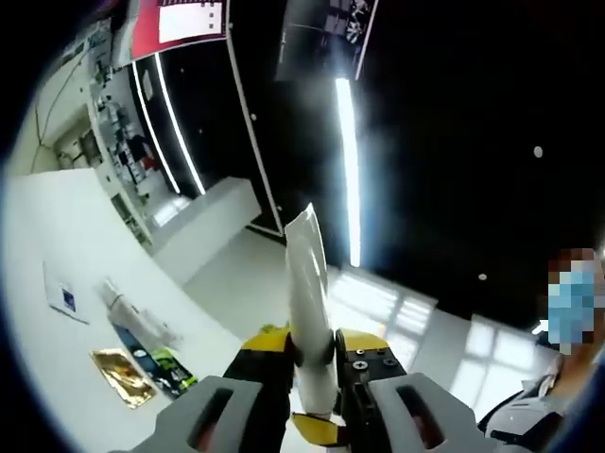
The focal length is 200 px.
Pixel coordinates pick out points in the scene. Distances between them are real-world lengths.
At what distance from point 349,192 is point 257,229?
9.301 feet

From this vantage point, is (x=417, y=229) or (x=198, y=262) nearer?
(x=417, y=229)

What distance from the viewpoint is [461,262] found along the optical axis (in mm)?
2062

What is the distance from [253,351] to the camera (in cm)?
8.4

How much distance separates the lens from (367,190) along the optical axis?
223.9cm

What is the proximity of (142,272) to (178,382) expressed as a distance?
0.494 metres

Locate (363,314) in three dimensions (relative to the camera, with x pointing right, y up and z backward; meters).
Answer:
(0.734, -1.087, -2.648)

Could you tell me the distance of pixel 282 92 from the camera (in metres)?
1.925

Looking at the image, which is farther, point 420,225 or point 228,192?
point 228,192

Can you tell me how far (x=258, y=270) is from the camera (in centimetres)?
347.9

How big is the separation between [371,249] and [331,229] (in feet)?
2.251

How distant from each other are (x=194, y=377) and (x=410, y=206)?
2322 mm

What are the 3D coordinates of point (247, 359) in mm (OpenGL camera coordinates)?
(-30, -56, -77)

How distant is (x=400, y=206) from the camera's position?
2121 millimetres

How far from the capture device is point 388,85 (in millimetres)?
1271

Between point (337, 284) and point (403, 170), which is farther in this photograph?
point (337, 284)

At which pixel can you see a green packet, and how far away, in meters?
[172,367], 0.194 meters

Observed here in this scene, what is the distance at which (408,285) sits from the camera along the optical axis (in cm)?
282.3

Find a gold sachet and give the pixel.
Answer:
(123, 377)
